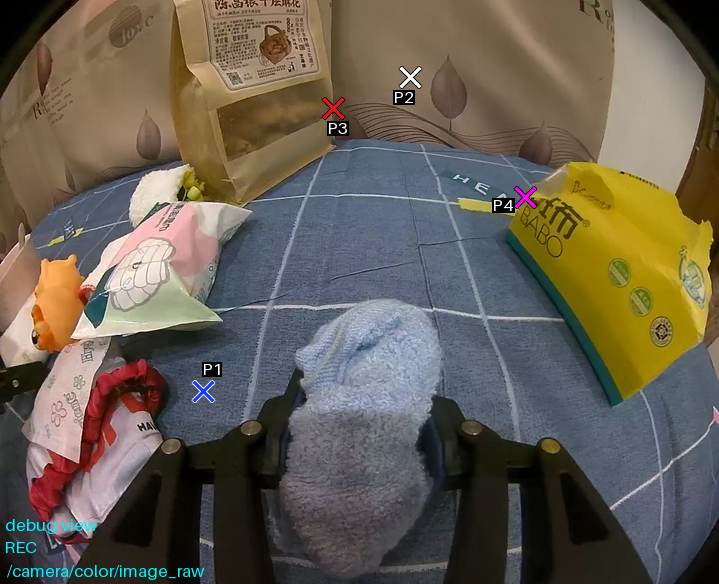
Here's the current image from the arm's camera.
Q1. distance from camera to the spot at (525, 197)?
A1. Roughly 16.2 cm from the viewpoint.

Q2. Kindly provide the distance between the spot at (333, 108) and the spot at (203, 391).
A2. Around 35.6 cm.

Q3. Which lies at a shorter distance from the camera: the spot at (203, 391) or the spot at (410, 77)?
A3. Pretty sure it's the spot at (203, 391).

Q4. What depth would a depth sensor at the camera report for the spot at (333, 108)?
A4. Roughly 29.9 cm.

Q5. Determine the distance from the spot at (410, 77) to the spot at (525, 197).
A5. Looks like 24.1 cm.

